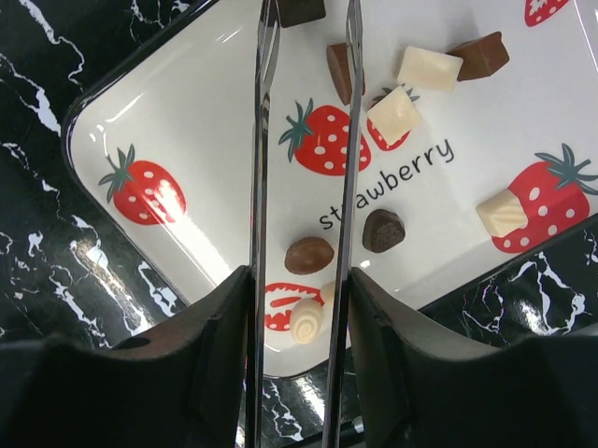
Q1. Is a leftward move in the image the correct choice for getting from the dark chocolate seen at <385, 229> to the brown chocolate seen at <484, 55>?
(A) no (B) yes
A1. A

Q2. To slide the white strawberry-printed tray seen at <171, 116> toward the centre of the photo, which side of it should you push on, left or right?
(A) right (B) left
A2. B

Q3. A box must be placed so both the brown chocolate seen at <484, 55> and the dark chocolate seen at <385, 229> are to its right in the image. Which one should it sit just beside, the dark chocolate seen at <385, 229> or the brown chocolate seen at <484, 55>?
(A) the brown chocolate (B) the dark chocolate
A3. B

